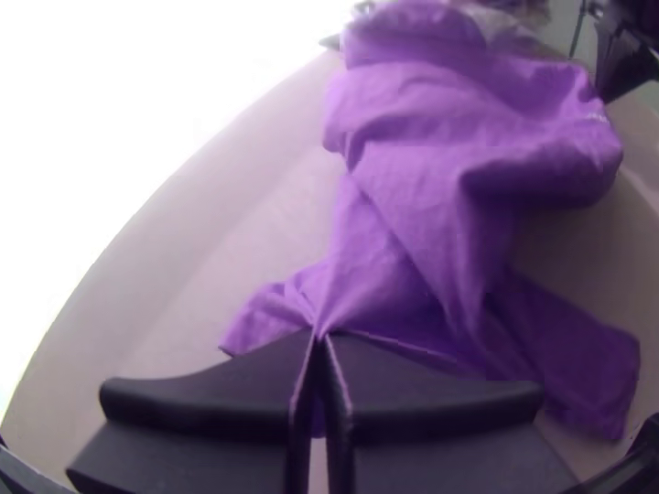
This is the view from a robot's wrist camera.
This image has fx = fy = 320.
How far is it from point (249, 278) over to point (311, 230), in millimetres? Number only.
63
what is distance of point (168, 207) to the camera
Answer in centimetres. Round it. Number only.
29
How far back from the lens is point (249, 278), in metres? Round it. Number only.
0.24
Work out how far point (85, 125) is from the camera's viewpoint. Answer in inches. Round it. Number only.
12
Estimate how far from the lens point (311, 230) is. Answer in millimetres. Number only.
256
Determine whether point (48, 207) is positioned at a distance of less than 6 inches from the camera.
no
